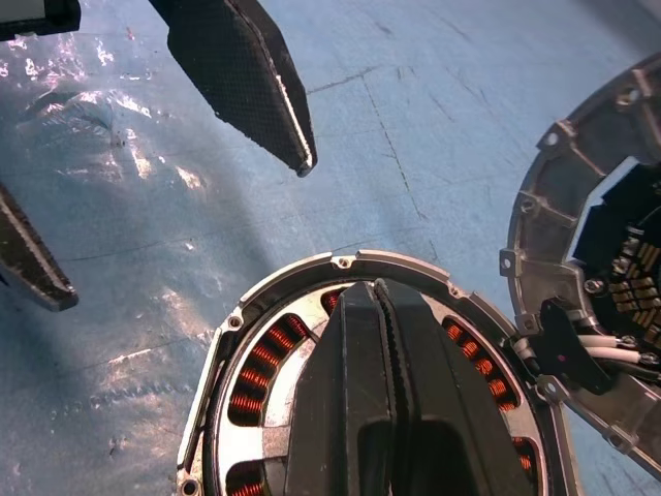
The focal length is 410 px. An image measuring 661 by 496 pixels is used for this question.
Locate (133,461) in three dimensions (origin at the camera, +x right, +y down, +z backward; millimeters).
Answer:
(-47, 52, -100)

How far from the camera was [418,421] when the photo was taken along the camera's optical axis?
0.195 ft

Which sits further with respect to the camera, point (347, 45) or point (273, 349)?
point (347, 45)

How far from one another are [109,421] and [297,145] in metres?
0.083

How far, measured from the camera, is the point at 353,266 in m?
0.109

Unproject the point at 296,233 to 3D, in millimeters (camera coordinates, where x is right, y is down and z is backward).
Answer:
(-10, -6, -148)

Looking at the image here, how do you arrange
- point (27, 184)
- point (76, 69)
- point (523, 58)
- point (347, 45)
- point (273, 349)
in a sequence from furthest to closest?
point (523, 58) > point (347, 45) > point (76, 69) > point (27, 184) > point (273, 349)

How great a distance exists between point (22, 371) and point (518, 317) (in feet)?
0.427

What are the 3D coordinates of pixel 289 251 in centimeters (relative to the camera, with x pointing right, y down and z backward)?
(-1.2, 0.1, -14.4)

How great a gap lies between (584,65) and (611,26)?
0.104m

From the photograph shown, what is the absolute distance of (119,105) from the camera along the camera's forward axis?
0.152 m

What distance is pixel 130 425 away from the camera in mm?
104

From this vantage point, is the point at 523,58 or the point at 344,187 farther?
the point at 523,58

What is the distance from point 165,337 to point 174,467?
0.034m

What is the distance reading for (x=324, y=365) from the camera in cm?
7.1

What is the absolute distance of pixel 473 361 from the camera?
0.114 meters

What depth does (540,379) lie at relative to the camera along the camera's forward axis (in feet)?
0.355

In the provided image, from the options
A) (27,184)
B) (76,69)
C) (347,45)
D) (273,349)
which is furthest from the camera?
(347,45)

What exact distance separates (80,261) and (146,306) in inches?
0.93

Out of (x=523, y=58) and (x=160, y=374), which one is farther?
(x=523, y=58)

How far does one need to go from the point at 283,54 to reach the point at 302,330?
2.53 inches

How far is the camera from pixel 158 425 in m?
0.106

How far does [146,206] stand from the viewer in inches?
5.31
